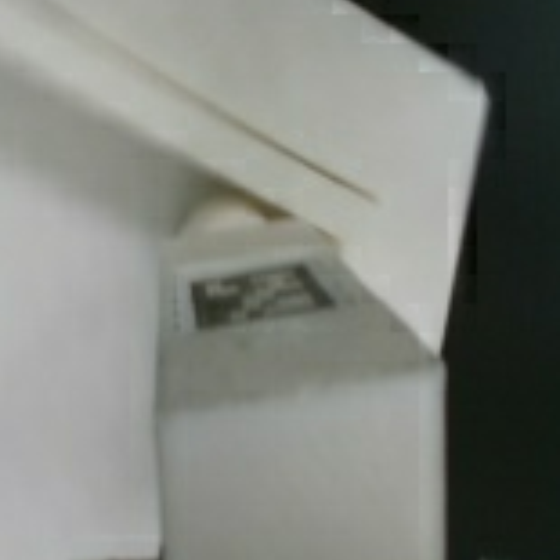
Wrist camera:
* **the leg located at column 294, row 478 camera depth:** 63 mm.
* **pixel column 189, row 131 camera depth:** 116 mm.
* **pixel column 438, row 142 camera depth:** 129 mm.
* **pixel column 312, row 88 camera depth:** 121 mm.
